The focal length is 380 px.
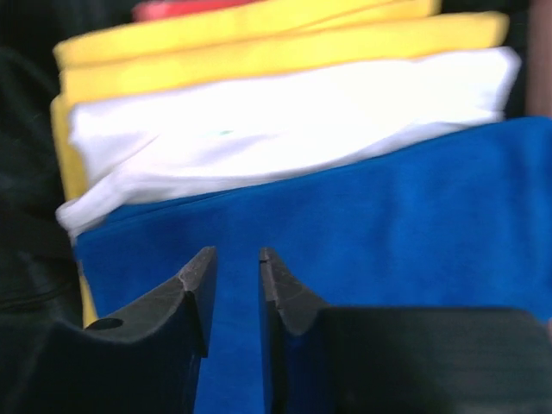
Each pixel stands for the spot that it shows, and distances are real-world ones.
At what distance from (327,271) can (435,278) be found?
7.5 cm

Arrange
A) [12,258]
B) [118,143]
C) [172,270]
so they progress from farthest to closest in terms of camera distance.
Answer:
[12,258], [172,270], [118,143]

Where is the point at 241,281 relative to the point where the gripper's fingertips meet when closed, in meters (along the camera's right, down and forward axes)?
(-0.003, 0.022, 0.058)

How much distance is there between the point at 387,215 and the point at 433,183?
0.111 feet

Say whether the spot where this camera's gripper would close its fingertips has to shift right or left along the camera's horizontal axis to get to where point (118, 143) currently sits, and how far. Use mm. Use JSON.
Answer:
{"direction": "left", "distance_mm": 55}

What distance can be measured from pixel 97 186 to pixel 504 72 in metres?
0.245

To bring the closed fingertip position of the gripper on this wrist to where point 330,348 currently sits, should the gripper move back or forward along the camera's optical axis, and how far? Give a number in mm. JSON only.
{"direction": "back", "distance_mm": 114}

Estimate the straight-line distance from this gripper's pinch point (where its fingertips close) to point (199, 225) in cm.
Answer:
4.6

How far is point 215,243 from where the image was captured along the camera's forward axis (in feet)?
0.632

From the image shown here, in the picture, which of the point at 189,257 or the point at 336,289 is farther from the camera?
the point at 336,289

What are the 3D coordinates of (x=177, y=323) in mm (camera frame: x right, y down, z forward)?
(-20, 23, 74)

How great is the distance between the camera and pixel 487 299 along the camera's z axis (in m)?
0.253

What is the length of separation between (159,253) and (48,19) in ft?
0.523

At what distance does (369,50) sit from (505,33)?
11.5 cm

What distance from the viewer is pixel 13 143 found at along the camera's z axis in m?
0.209

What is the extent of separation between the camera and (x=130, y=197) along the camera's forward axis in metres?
0.175

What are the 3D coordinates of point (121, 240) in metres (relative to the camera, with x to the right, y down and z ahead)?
(-0.075, 0.016, 0.176)

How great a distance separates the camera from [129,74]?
175 mm

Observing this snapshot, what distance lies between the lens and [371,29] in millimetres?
214

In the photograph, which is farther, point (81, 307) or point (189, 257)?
point (81, 307)

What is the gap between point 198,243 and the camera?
0.190 metres

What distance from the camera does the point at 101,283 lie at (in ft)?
0.590

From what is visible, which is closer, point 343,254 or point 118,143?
point 118,143

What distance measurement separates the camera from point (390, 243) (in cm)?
22.7

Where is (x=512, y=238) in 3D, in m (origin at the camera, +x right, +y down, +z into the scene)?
(0.155, 0.021, 0.252)

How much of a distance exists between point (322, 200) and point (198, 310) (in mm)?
120

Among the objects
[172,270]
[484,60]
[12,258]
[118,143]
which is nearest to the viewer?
[118,143]
